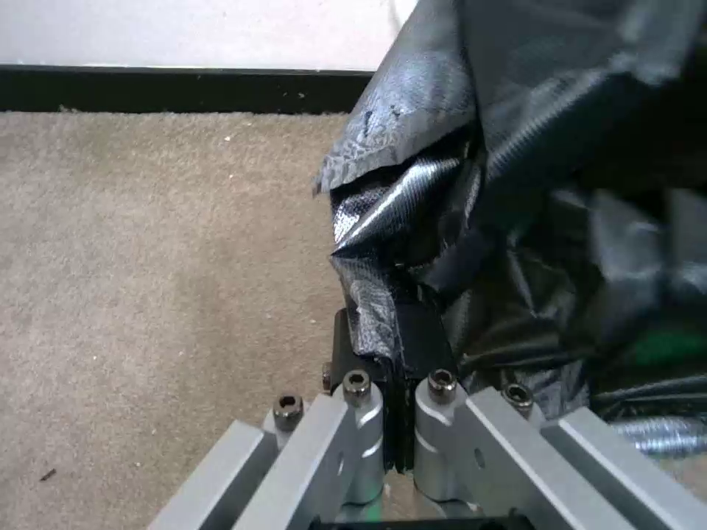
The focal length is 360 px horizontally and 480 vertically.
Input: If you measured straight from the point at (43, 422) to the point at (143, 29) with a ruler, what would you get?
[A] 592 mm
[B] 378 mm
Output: B
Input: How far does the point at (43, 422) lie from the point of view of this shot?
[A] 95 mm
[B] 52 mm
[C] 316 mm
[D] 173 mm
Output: C
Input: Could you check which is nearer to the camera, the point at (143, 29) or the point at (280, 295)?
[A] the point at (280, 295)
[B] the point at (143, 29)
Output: A
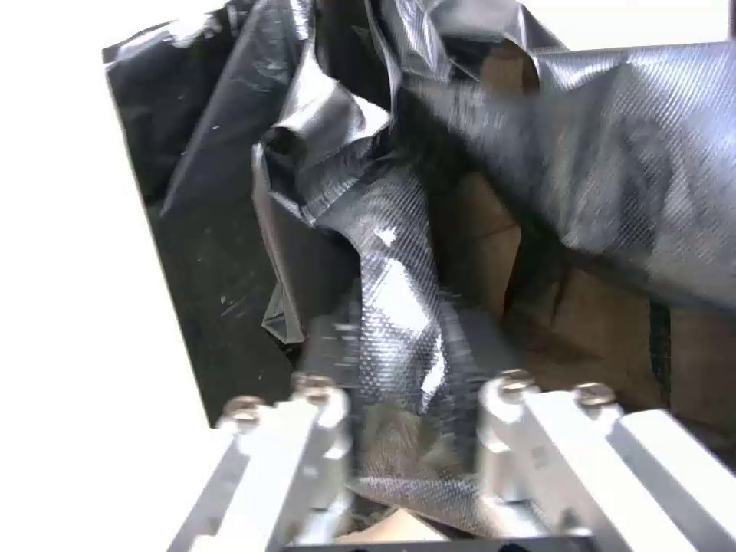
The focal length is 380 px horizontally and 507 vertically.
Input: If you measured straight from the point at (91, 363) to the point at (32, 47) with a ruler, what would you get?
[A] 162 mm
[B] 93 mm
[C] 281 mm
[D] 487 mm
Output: A
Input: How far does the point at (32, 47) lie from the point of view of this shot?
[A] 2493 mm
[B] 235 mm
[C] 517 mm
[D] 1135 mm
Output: B
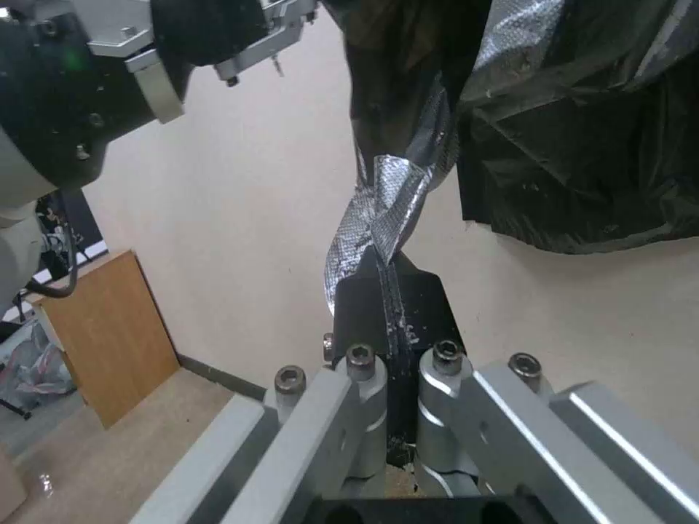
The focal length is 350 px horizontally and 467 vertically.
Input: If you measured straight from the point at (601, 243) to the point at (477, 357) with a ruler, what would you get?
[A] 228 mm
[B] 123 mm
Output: A
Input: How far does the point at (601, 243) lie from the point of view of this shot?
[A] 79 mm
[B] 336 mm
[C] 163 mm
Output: B
